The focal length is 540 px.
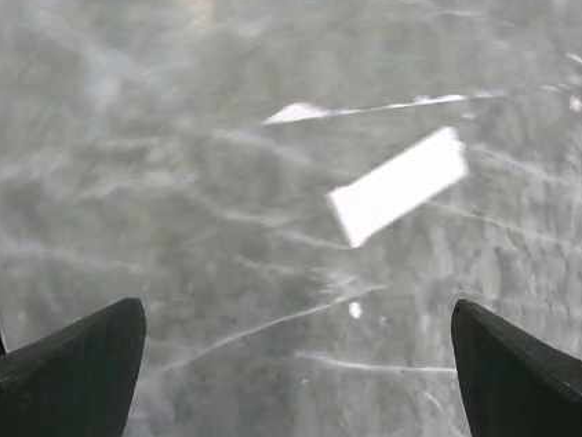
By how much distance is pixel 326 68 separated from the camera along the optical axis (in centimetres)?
20.6

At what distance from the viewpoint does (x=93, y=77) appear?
0.180 metres

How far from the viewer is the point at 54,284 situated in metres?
0.189

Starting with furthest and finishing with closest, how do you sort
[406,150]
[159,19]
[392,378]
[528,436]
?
[392,378], [406,150], [159,19], [528,436]

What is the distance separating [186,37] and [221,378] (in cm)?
13.0

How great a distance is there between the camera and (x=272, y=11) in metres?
0.195

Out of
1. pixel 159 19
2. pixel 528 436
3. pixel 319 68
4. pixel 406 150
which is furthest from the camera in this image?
pixel 406 150

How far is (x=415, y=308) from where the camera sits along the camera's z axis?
24.5cm

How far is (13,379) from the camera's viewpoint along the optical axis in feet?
0.297

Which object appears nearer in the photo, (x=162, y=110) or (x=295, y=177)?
(x=162, y=110)

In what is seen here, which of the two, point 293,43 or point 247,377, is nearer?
point 293,43

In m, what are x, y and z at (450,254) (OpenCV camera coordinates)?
(0.073, 0.016, 0.245)

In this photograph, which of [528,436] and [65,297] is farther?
[65,297]

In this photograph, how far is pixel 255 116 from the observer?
0.201 m

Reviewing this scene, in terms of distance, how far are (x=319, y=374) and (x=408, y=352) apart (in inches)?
1.80

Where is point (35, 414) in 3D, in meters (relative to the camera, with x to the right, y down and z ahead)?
(-0.044, 0.034, 0.094)

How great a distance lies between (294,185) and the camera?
21.2 cm

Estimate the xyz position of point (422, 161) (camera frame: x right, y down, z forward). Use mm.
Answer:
(55, -24, 228)

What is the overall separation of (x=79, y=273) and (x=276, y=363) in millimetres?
87

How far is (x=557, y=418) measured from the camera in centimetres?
8.1

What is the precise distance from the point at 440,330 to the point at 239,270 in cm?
10.6

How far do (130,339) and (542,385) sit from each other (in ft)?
0.325

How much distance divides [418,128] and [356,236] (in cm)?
5.2
